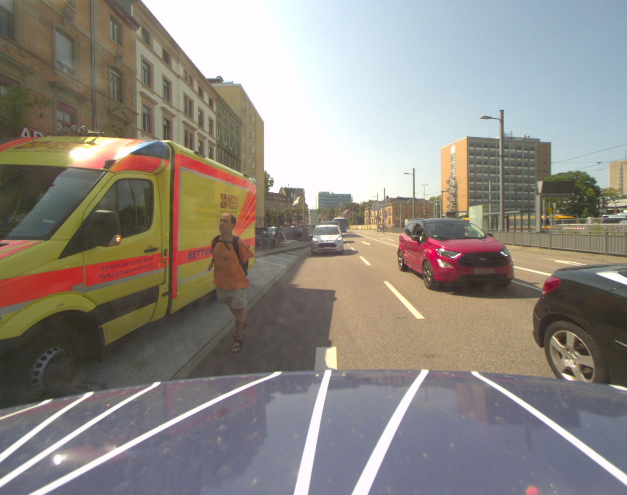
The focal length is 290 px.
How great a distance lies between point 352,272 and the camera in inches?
379

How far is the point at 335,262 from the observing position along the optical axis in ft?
39.7

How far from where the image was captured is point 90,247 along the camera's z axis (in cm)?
263

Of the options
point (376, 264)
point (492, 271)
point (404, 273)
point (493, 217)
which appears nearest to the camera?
point (492, 271)

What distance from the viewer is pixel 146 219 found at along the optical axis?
3.60 metres

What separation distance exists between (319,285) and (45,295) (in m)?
5.97

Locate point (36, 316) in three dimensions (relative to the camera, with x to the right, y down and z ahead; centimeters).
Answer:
(-216, 53, 242)

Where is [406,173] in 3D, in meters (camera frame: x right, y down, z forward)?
(12.79, -10.00, 37.32)

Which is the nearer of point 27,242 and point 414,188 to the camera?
point 27,242

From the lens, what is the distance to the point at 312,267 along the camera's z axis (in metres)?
11.2

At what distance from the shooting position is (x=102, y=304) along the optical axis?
9.81ft

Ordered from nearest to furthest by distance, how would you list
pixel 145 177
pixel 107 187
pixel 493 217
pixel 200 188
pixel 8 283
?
pixel 8 283, pixel 107 187, pixel 145 177, pixel 200 188, pixel 493 217

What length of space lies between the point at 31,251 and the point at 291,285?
230 inches

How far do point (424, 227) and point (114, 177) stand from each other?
6.56 meters

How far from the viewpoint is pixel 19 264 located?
2362 mm

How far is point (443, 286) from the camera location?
566cm

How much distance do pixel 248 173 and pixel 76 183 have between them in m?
45.1

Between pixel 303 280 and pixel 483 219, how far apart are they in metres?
40.5

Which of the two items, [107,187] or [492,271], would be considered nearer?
[107,187]

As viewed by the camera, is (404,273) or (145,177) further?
(404,273)

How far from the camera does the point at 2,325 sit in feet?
7.23

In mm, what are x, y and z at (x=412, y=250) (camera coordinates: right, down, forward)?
(2634, 70, 7342)

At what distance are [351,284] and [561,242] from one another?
12035mm
